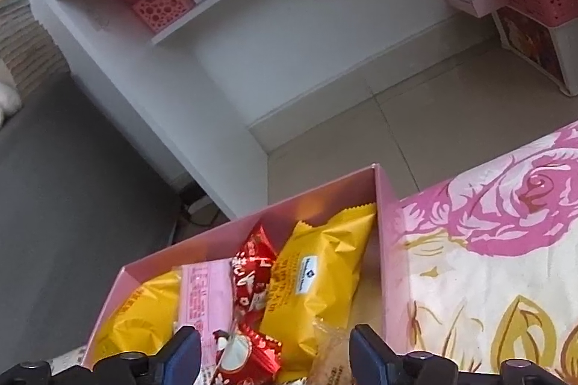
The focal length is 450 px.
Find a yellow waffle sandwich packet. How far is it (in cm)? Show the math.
Position in the image: (316, 269)
Endpoints: (271, 279), (351, 300)
Size in the image = √((351 - 271)² + (300 - 279)²) = 83 px
True size ≈ 4.9 cm
Distance from the camera = focal length · true size / size in the image = 450 · 4.9 / 83 = 26.6 cm
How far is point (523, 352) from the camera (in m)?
0.18
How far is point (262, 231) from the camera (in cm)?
31.5
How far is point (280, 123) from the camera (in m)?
1.14
